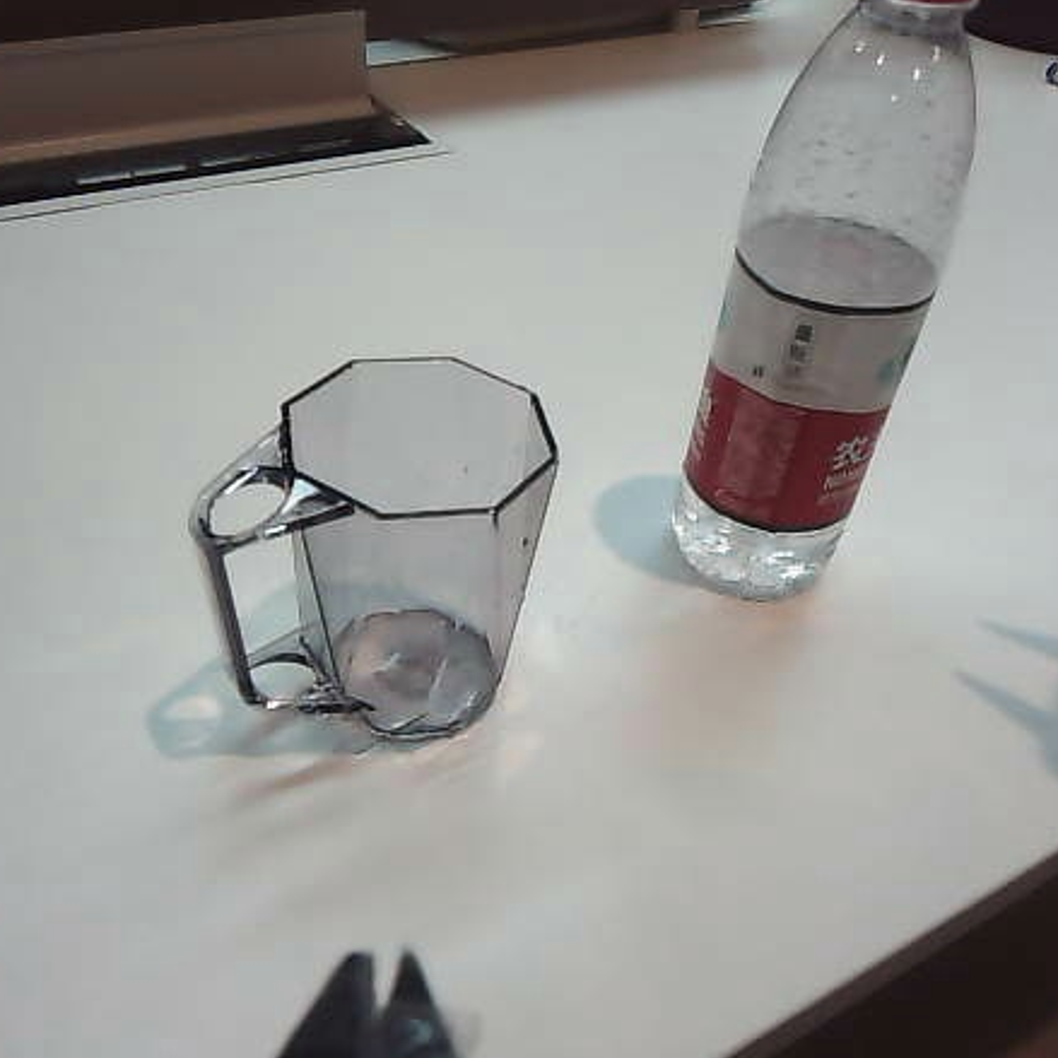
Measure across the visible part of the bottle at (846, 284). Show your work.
True size ≈ 6.1 cm
Edge pixels: (735, 252), (925, 307)
Size in the image = √((925 - 735)² + (307 - 252)²) = 198 px
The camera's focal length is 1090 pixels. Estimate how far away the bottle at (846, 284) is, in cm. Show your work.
Depth = focal length × true size / size in the image = 1090 × 6.1 / 198 = 33.6 cm
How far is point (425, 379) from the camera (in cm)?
33.6
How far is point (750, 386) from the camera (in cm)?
36.0
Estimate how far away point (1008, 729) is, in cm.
38.1
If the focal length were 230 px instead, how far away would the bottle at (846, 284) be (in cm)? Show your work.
Depth = focal length × true size / size in the image = 230 × 6.1 / 198 = 7.1 cm
